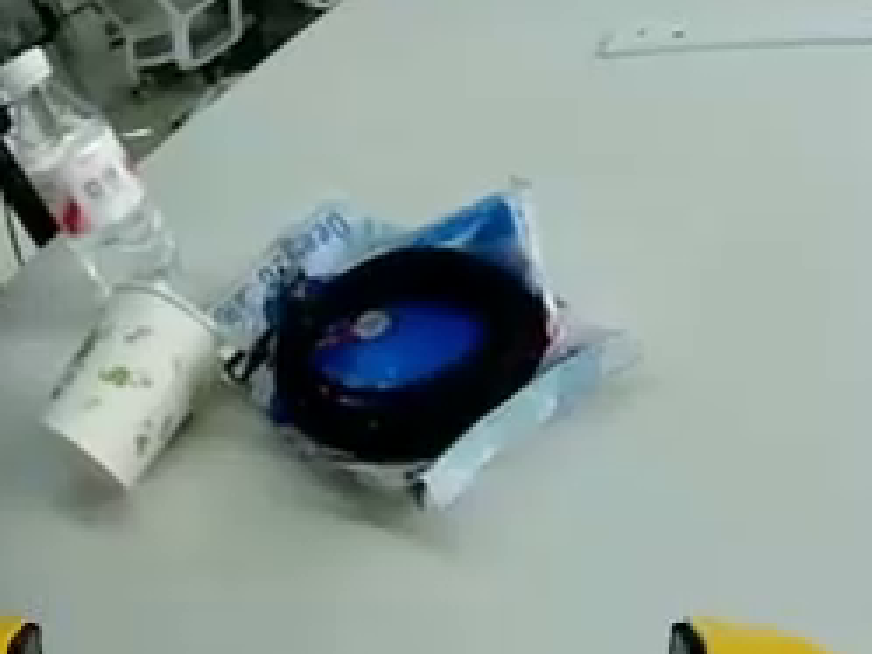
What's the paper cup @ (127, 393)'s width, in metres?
0.055 metres
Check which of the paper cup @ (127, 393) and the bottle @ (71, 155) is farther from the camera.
the bottle
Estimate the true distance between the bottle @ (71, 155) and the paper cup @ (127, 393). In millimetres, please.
170 millimetres
